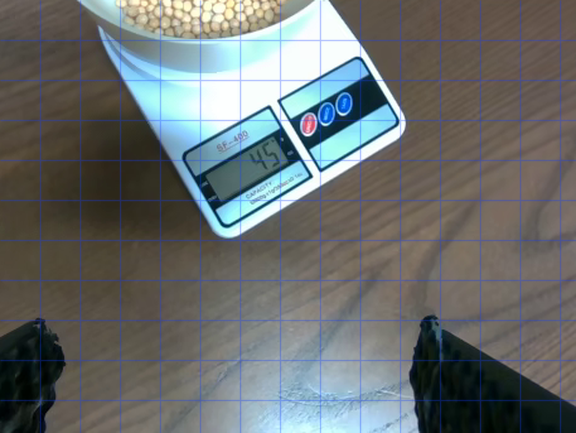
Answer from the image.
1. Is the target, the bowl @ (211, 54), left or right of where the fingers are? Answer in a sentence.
Horizontally, the bowl @ (211, 54) is offset from the gripper to the left.
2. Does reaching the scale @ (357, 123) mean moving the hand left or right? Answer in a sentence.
Relative to my fingers, the scale @ (357, 123) is on my right.
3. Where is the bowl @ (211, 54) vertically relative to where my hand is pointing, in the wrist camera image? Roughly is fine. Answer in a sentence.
In the wrist camera image, the vertical offset of the bowl @ (211, 54) from the gripper's pointing line is 0.05 meters up.
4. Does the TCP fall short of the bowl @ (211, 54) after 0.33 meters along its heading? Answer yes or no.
No
